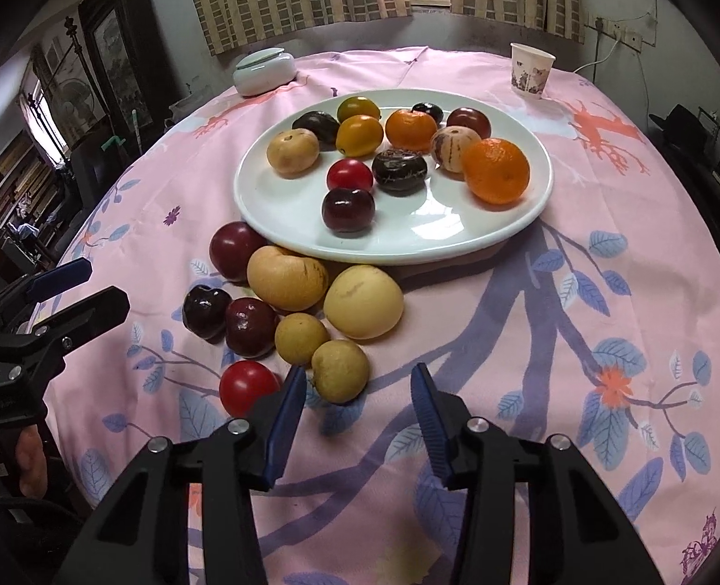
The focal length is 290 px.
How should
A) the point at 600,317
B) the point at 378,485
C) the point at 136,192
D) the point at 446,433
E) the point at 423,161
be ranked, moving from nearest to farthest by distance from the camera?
the point at 446,433
the point at 378,485
the point at 600,317
the point at 423,161
the point at 136,192

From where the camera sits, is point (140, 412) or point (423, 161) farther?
point (423, 161)

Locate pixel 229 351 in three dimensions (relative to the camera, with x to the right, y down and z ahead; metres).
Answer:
(-0.078, 0.035, 0.157)

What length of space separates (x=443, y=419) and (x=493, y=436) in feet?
0.055

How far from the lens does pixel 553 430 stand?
104mm

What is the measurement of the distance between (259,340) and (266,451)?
0.082 metres

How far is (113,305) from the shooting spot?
96mm

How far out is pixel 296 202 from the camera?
21.5cm

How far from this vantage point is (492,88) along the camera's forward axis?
0.331 meters

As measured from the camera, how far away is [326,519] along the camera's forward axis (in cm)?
10.0

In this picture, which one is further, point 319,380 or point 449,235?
point 449,235

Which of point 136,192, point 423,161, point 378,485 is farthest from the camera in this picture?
point 136,192

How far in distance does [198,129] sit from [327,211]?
0.451 meters

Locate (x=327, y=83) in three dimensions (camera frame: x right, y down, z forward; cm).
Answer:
(-5.5, -36.1, 39.7)

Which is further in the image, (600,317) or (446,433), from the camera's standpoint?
(600,317)

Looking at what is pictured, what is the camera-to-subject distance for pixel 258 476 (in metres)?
0.060

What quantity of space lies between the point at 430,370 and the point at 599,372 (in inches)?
3.90

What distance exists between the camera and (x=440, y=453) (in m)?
0.072

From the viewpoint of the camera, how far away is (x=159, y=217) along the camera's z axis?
0.264 meters

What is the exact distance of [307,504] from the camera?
0.347 feet

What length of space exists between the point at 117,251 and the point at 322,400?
30.9cm

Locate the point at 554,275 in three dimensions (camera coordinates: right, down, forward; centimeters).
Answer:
(12.3, -1.2, 15.3)

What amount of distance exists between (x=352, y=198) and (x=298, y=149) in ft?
0.288
